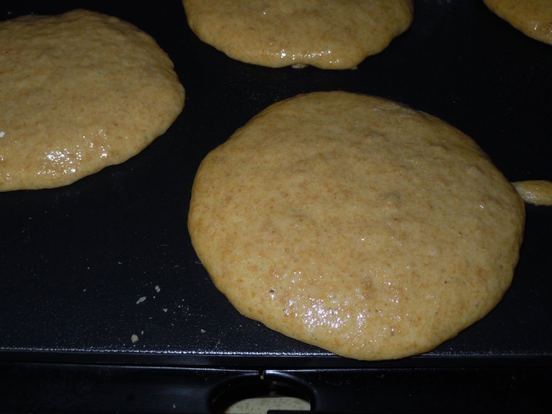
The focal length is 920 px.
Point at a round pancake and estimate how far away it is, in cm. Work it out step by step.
Location: (355, 226)
Edges: (193, 194), (517, 255)
Size in pixels = √((517 − 193)² + (255 − 194)²) = 330 px
Physical size ≈ 13.5 cm
Distance from the camera = focal length × physical size / size in pixels = 920 × 13.5 / 330 = 37.6 cm
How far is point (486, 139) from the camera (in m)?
0.422
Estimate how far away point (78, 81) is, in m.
0.436
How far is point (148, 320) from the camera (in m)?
0.367
